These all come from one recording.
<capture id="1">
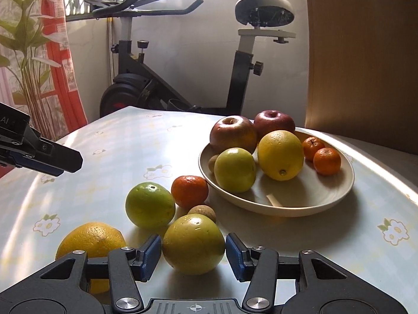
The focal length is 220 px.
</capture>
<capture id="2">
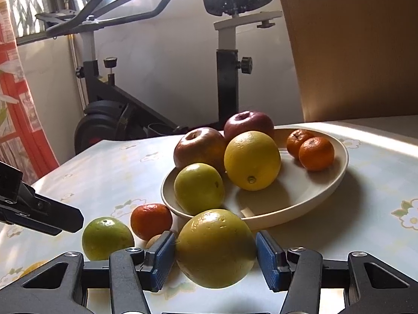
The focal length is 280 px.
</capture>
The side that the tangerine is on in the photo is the right.
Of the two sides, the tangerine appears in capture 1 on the right.
